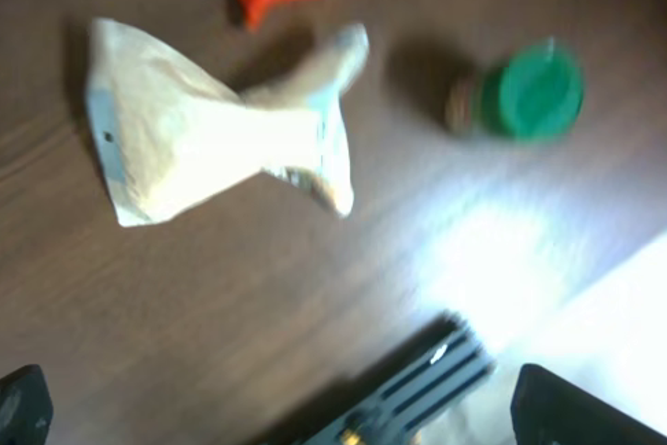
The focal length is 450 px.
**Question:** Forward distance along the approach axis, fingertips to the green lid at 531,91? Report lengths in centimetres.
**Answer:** 25.2 cm

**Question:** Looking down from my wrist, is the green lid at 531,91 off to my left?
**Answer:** no

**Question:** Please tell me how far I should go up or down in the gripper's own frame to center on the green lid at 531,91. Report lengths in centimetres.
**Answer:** up: 2.8 cm

